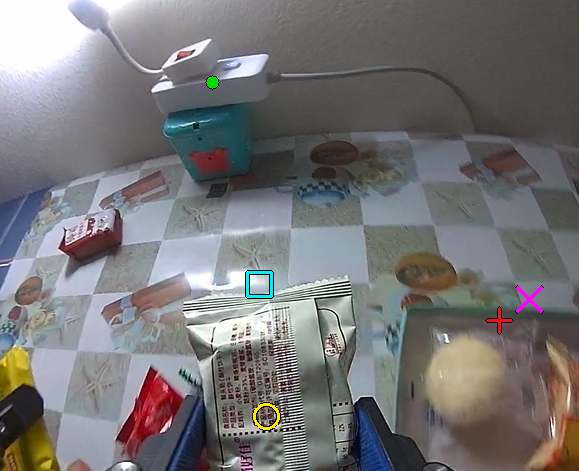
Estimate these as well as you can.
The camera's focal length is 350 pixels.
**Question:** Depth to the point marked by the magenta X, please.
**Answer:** That's 24.3 centimetres.

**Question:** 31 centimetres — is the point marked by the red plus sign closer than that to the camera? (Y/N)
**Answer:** Y

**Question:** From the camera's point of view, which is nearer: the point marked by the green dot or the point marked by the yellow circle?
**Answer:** That would be the point marked by the yellow circle.

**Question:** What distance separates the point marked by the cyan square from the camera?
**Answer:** 28.8 centimetres or so.

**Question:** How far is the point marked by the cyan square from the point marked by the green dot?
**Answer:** Roughly 18.8 centimetres in a straight line.

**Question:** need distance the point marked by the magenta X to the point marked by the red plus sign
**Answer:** I get 6.5 centimetres.

